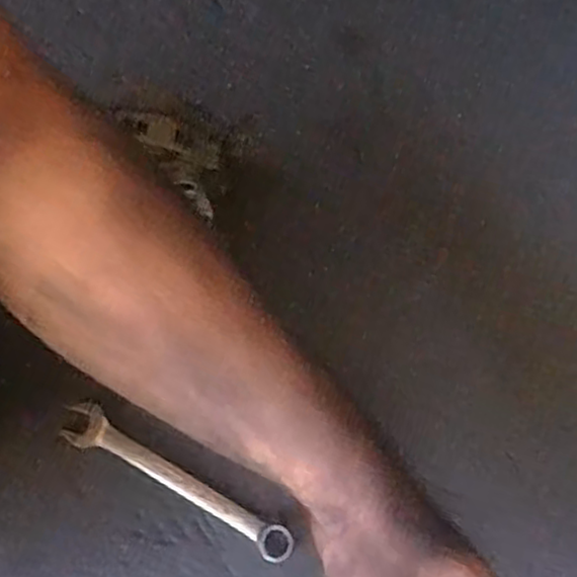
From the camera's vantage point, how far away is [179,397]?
1.079 ft

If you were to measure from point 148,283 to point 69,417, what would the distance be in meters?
0.34

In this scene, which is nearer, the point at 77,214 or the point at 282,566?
the point at 77,214

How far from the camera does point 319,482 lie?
33.4cm

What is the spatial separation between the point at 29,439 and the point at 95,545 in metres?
0.10

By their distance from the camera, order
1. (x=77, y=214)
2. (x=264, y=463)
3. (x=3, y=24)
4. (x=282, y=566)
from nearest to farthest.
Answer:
(x=3, y=24)
(x=77, y=214)
(x=264, y=463)
(x=282, y=566)

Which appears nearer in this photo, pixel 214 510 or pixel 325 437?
pixel 325 437

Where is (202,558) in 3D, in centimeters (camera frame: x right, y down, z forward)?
(-6.6, 20.5, 58.6)

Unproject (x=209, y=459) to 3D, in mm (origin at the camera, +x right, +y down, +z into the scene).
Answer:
(-63, 133, 595)

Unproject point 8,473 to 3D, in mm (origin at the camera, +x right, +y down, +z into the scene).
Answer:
(-220, 143, 591)

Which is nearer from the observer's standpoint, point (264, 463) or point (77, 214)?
point (77, 214)

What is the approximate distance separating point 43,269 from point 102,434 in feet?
1.05

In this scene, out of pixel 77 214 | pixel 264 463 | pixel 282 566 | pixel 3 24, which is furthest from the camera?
pixel 282 566

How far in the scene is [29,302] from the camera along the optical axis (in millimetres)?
324

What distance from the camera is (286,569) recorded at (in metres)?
0.58

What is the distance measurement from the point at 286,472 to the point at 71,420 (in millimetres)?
316

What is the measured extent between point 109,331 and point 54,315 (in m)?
0.03

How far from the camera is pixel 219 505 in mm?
593

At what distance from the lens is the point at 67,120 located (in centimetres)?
29.6

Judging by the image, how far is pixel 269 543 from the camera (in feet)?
1.90

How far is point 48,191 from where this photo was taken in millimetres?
302

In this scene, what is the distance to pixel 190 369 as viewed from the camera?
0.32 meters

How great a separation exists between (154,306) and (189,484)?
325 mm
